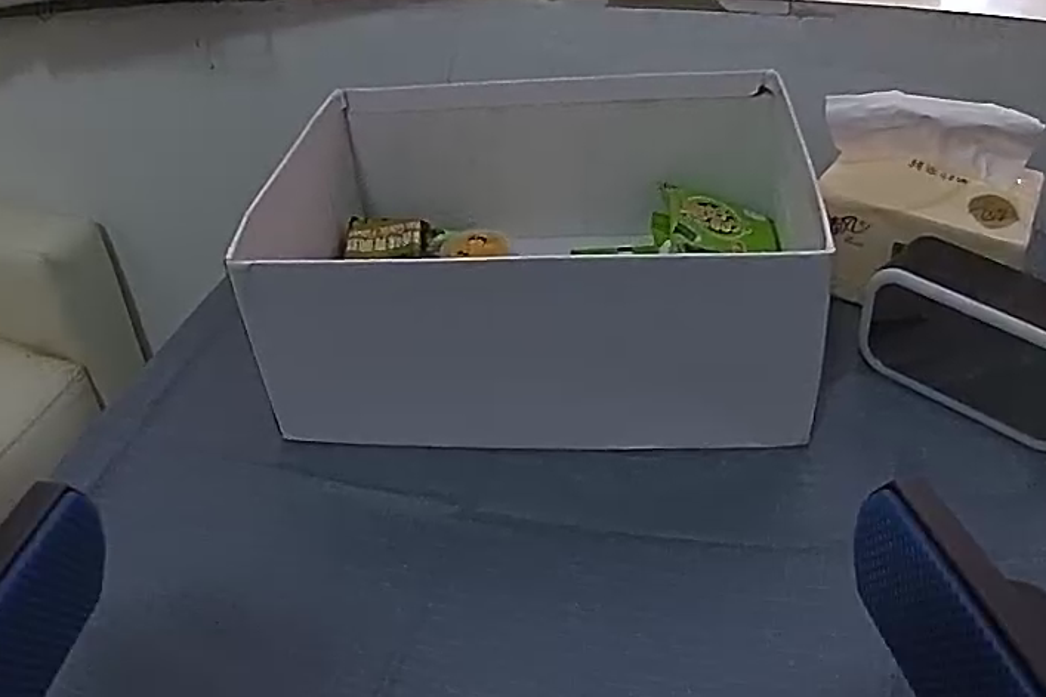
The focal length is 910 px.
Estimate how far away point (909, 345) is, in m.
0.445
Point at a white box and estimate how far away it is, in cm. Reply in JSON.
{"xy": [548, 344], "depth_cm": 41.8}
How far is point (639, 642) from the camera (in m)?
0.353
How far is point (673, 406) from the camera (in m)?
0.429
